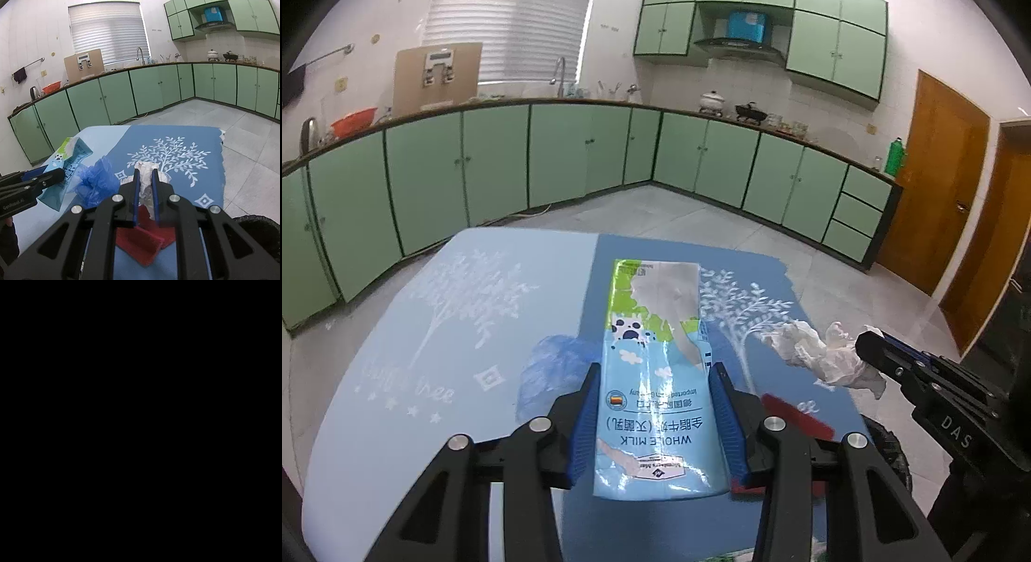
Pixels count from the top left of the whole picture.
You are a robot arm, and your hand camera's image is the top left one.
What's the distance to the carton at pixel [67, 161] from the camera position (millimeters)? 180 mm
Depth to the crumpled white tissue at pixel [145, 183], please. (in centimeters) 12.1 cm
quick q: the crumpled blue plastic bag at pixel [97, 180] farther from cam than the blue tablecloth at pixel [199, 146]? no
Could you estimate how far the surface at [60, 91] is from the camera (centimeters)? 129.8 cm
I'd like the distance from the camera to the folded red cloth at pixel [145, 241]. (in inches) 5.5 in
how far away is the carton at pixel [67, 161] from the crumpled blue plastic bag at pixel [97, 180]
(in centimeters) 6.3 cm
